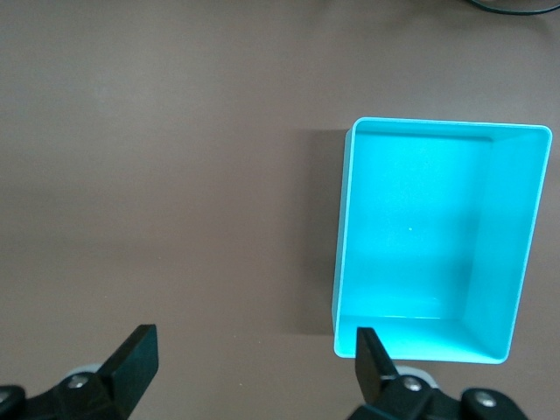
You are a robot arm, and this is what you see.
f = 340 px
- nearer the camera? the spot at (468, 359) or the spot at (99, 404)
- the spot at (99, 404)
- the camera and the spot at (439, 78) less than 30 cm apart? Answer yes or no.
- no
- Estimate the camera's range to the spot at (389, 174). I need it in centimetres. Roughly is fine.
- 51 cm
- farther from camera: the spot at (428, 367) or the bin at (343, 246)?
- the spot at (428, 367)
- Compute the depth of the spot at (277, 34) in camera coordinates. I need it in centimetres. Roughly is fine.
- 47 cm
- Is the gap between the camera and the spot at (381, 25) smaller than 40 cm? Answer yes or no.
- no
